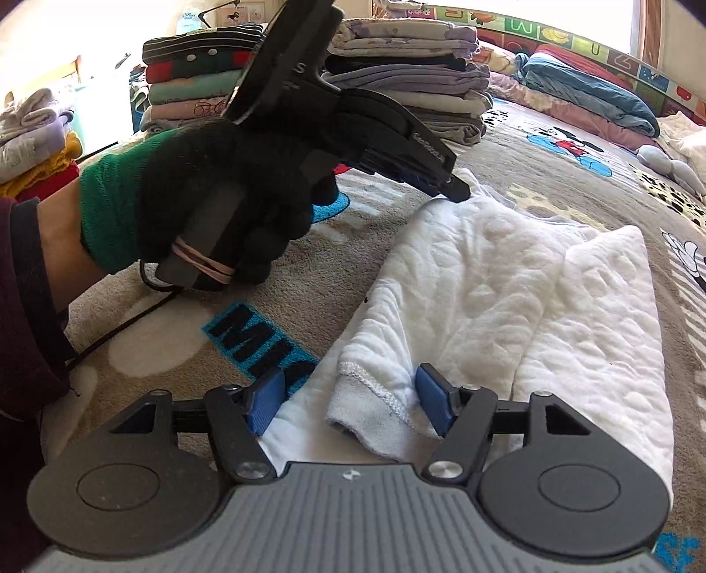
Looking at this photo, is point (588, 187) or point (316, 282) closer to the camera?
point (316, 282)

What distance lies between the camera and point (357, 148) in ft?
0.570

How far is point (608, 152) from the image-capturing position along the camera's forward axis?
57.9 cm

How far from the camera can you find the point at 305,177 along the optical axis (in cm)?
17.1

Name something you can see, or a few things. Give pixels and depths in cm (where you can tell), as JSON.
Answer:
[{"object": "white quilted garment", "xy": [508, 291]}, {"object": "Mickey Mouse blanket", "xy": [155, 335], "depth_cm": 17.5}]

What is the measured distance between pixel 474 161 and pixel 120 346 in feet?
1.376

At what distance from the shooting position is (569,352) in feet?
0.428

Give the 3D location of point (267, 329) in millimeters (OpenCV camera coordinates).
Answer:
(-45, 17, 179)

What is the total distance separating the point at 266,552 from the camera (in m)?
0.037

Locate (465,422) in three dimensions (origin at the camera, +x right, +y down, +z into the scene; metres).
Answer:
(0.029, 0.030, 0.073)

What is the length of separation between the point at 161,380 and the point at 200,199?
0.099m

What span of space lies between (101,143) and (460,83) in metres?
1.306

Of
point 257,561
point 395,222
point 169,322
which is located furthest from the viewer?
point 395,222

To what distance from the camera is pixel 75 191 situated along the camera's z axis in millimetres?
128

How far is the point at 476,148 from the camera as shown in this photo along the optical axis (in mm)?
411

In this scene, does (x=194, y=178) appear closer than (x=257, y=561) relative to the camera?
No

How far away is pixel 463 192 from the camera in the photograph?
0.200 metres

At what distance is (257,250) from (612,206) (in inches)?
17.02
